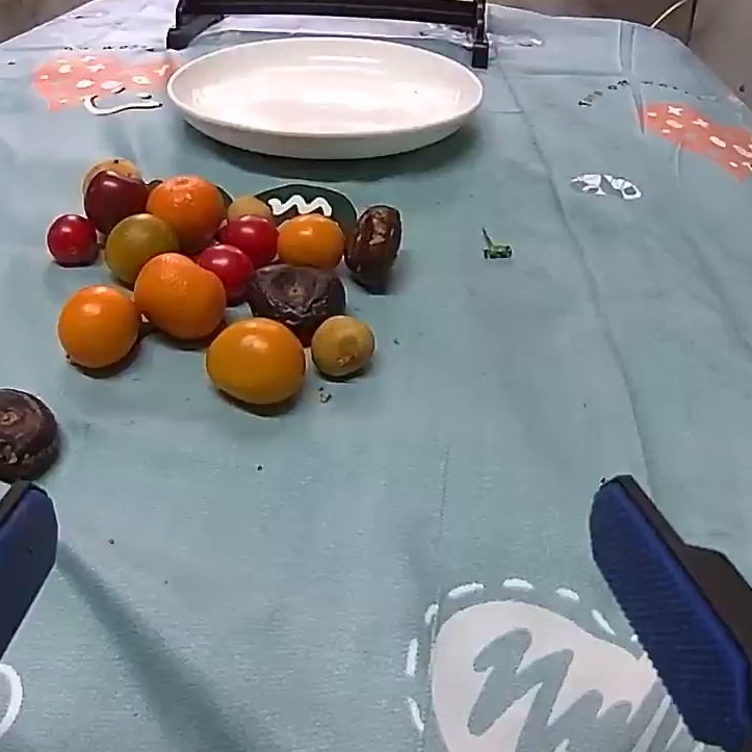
If the large orange-yellow round fruit at <258, 362> and the glossy orange fruit at <102, 315> swapped places, which way would the large orange-yellow round fruit at <258, 362> have to move across the image, left or right?
left
Which is horizontally closer to the right edge of the image, the large orange-yellow round fruit at <258, 362> or the glossy orange fruit at <102, 315>?
the large orange-yellow round fruit
